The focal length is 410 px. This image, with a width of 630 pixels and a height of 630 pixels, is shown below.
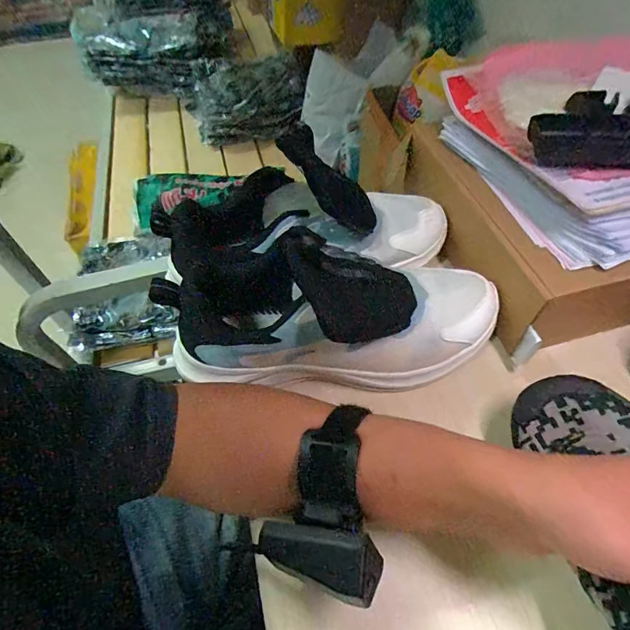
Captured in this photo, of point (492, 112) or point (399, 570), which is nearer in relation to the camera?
point (399, 570)

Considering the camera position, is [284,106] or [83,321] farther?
[284,106]

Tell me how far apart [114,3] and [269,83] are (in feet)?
3.214

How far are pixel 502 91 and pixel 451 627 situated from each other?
450 mm

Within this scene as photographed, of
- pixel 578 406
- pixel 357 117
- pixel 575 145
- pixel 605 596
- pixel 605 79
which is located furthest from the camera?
pixel 357 117

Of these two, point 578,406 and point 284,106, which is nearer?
point 578,406

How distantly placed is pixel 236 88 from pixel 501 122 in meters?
0.962

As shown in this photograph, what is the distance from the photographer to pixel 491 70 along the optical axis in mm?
413

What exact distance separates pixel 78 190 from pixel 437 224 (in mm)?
1359

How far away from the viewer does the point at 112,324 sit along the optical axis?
0.747 m

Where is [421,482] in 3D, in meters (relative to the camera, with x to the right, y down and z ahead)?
(0.059, 0.093, 0.227)

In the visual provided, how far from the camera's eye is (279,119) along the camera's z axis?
1.116 meters

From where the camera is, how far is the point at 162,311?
2.442 feet

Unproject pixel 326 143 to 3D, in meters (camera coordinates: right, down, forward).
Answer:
(0.030, -0.426, 1.011)

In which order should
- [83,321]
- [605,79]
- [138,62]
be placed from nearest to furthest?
[605,79] → [83,321] → [138,62]

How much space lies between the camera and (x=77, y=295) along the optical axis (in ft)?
1.820

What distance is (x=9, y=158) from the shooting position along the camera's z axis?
184.5cm

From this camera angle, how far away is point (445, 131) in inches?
16.42

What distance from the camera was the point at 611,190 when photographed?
319 mm

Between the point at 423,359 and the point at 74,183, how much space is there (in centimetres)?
140.9

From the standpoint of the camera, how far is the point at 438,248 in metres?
0.407

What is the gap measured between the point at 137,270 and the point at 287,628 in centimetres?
45.8

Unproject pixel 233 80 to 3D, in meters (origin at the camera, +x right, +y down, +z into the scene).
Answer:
(-0.231, -0.664, 1.151)
